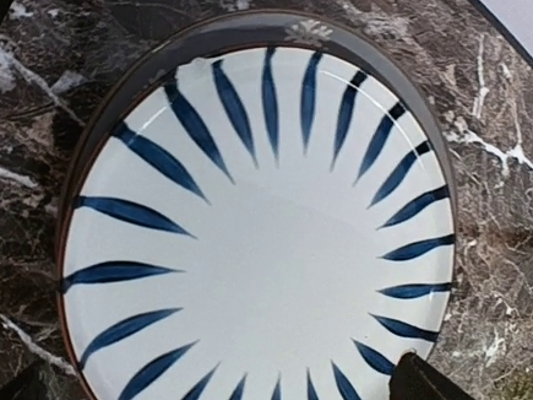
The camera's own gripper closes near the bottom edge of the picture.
Q1. Tell me how much farther the gripper must advance to line up with the plate at 257,234. Give it in mm. No need to be exact.
A1. 89 millimetres

Q2. What left-right shift would put the TCP in line with the plate at 257,234? Give it in mm. No need to be exact.
A2. Right by 15 millimetres

